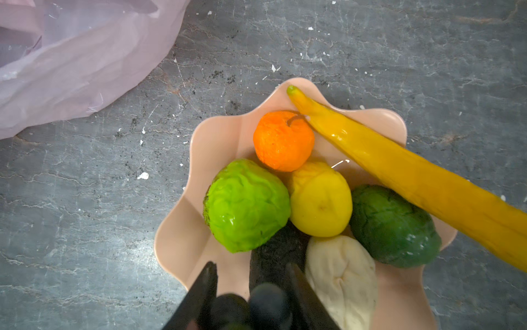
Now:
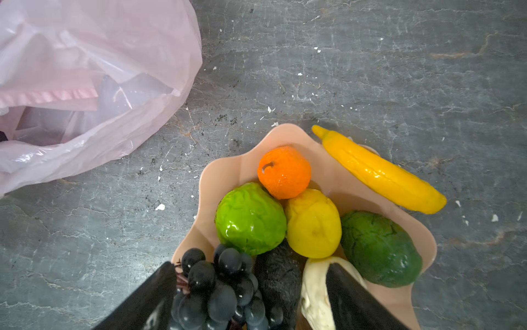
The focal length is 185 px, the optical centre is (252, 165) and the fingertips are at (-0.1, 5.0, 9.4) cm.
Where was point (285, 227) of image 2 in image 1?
[288, 204]
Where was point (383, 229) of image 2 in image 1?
[402, 207]
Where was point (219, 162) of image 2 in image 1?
[215, 121]
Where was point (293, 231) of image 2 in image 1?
[296, 205]
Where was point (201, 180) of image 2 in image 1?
[192, 144]
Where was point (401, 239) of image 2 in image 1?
[422, 219]
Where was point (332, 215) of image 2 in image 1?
[341, 187]
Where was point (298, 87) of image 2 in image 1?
[308, 44]
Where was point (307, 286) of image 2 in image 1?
[312, 269]
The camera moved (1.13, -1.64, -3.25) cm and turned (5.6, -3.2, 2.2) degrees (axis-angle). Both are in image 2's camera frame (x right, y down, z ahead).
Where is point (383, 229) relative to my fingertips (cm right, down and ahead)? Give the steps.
Match in image 1: (402, 207)
Lens distortion: small
With the camera's turn undone = (402, 207) rotated by (-5.6, 3.2, -2.2) degrees = (426, 223)
Shift in x = 426 - 383 = 43 px
Pixels from centre = 426 - 252 = 174 px
Depth = (focal length × move right - pixels from centre × move ahead) / shift = (185 × 1.13 - 174 × (-3.25)) / 43 = (209.05 - (-565.5)) / 43 = 774.55 / 43 = 18.0 cm
Right of the camera ≈ 12.9 cm
Down from the camera ≈ 5.8 cm
Offset = (right, down, depth) - fingertips = (12.9, 5.8, 18.0) - (-0.1, 5.0, 9.4) = (13.0, 0.8, 8.6) cm
Between the fingers? no
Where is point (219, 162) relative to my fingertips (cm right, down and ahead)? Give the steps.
Match in image 1: (215, 121)
Lens distortion: small, but non-square pixels can throw off triangulation
Depth by eye ≈ 20.1 cm
Right of the camera = (x - centre x) × depth / focal length = (219 - 252) × 20.1 / 185 = -3.6 cm
Down from the camera = (y - centre y) × depth / focal length = (162 - 165) × 20.1 / 185 = -0.3 cm
Offset = (right, down, depth) - fingertips = (-3.6, -0.3, 20.1) - (-0.1, 5.0, 9.4) = (-3.5, -5.3, 10.7) cm
Between the fingers? no
